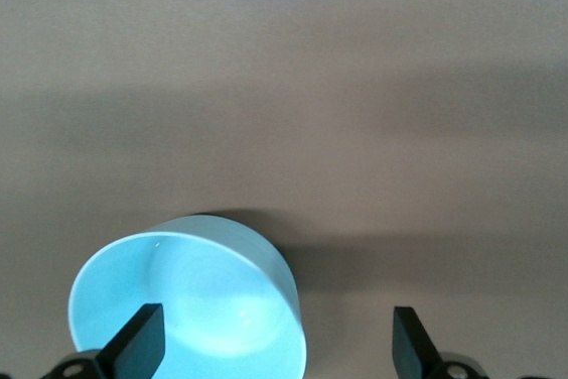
From the fingertips, how far forward (along the gripper axis) is the blue bowl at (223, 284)? In mm, please.
60
Lateral offset, tool tip to the blue bowl? In mm, please. Positive means left.
38
